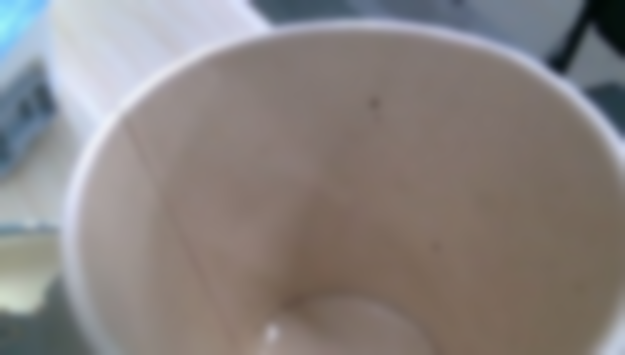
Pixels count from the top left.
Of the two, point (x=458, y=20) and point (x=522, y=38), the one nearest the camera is point (x=522, y=38).
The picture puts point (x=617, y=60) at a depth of 4.2 ft.
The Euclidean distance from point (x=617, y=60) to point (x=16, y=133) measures 4.6 ft.
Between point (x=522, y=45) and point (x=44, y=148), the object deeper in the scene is point (x=522, y=45).
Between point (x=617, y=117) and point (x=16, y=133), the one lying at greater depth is point (x=617, y=117).
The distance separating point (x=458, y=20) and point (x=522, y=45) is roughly 1.6 ft.
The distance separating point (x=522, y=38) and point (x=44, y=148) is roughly 4.8 ft.
